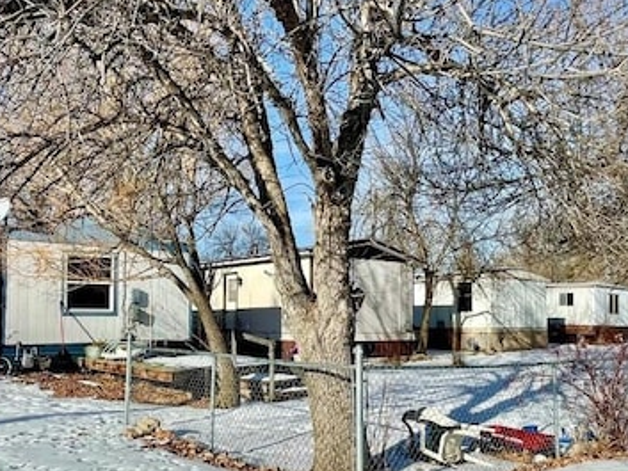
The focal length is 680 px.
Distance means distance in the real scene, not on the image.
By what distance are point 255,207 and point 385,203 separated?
435 inches

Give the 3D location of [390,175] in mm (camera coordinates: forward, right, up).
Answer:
(12972, 1437, 1128)

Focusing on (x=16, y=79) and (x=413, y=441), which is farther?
(x=413, y=441)

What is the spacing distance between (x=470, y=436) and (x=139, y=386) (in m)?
7.14

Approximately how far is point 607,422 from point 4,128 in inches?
283

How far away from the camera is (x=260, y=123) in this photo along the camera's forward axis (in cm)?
614

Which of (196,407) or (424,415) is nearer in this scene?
(424,415)

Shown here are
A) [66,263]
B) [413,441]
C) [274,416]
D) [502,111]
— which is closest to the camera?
[502,111]

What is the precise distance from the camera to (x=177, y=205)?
922cm

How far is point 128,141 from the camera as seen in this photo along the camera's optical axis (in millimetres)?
5983

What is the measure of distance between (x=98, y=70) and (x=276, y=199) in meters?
1.86

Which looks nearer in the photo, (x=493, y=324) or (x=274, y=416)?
(x=274, y=416)

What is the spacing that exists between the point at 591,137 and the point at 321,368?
3.12 metres

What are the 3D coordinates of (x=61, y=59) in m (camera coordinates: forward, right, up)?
(4.84, -1.80, 1.25)

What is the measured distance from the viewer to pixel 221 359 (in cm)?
1146

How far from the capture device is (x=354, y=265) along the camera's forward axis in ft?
66.0

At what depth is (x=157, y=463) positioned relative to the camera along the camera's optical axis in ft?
22.0

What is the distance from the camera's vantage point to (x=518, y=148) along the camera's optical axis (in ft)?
19.2

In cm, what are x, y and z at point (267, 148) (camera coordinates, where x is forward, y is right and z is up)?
(619, -43, 78)

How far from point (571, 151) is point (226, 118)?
3036 millimetres

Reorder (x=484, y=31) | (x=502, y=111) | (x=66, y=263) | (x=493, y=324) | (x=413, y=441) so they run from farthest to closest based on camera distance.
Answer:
(x=493, y=324)
(x=66, y=263)
(x=413, y=441)
(x=502, y=111)
(x=484, y=31)

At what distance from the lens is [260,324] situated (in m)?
20.6

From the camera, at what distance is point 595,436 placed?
26.0 ft
